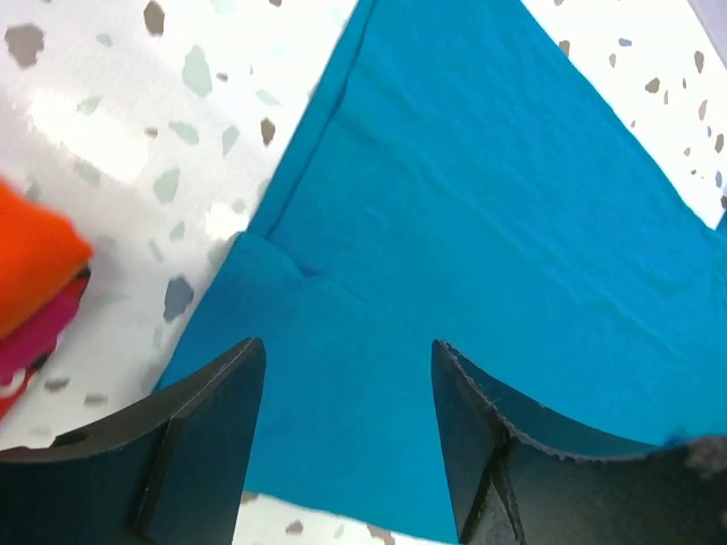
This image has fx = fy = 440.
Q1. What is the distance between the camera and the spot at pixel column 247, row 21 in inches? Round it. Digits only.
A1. 8

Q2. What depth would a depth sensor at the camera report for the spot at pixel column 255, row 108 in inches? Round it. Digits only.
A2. 8

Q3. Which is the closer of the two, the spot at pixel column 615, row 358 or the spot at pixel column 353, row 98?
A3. spot at pixel column 353, row 98

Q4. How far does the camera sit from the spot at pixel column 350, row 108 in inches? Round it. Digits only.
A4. 9

